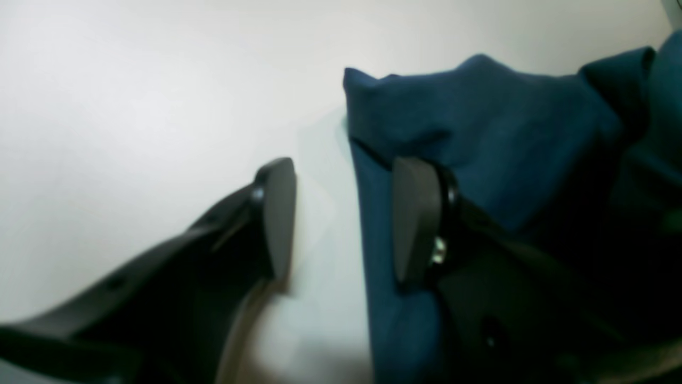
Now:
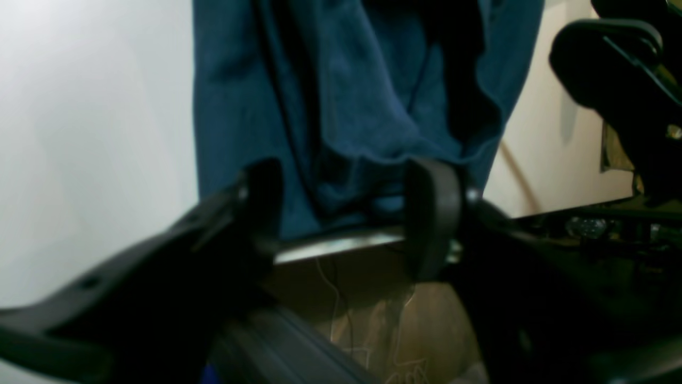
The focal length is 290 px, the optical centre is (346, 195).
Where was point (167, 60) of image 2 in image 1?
out of view
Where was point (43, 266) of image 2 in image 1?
out of view
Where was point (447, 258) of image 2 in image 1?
on the gripper
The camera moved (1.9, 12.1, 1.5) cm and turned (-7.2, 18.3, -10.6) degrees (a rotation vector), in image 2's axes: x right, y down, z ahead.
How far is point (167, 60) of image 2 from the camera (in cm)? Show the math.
Match in image 1: out of view, so can't triangulate
Estimated depth ≈ 10.2 cm
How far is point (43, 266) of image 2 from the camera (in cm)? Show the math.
Match in image 1: out of view, so can't triangulate
Estimated depth ≈ 8.7 cm
